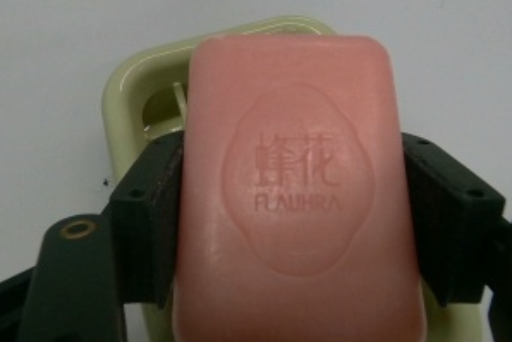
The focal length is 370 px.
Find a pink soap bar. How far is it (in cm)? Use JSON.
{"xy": [299, 274], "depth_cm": 6.7}
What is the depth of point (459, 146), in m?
0.150
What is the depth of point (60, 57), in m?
0.159
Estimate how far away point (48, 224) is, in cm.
13.3
